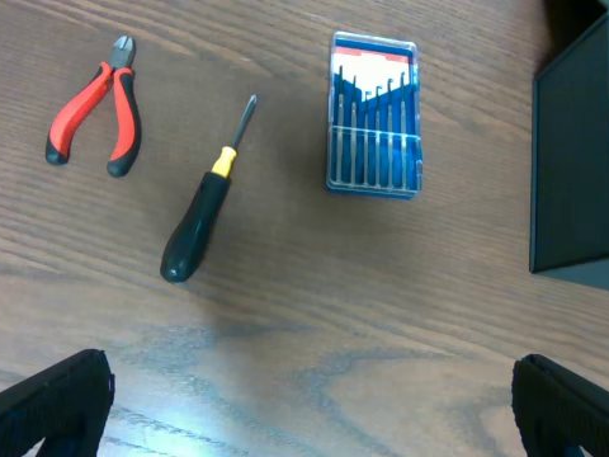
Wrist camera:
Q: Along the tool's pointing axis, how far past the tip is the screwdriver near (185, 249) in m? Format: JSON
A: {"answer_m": 0.159}
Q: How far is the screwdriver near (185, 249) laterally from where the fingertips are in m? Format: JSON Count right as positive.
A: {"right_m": -0.082}
